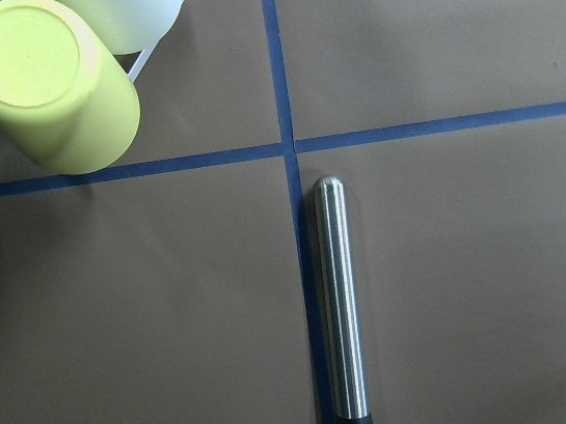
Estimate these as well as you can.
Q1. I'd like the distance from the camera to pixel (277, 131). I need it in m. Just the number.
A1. 0.358

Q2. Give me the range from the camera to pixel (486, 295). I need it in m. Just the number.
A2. 0.366

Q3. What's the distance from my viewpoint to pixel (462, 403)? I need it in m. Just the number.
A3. 0.366

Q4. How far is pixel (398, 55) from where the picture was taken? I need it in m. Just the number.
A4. 0.360

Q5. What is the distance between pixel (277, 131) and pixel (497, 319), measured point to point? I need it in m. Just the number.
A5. 0.216

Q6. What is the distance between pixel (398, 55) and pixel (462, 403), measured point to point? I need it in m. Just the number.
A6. 0.265

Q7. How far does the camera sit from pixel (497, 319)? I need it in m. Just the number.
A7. 0.366

